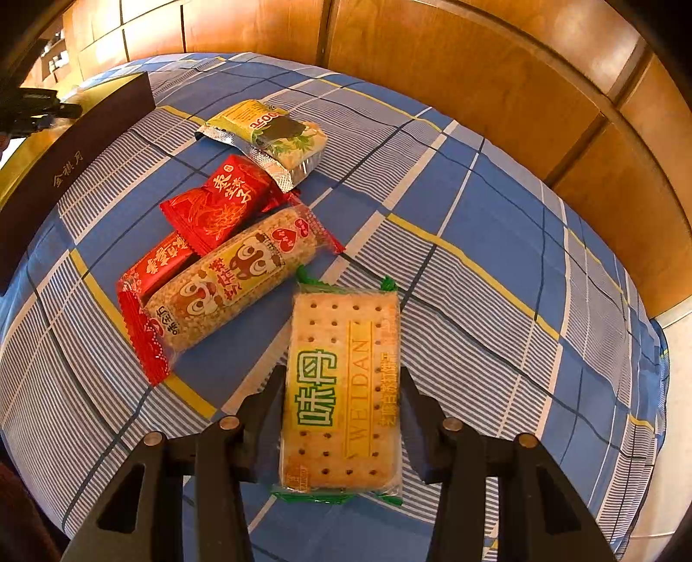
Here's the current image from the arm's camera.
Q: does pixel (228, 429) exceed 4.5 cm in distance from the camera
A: Yep
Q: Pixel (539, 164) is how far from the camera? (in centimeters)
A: 24.6 cm
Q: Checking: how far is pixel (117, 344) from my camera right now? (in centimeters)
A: 10.4 cm
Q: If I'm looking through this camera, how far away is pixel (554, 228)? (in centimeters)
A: 20.1 cm
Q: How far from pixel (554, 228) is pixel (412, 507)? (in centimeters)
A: 27.6 cm
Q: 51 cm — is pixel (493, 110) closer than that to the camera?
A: Yep
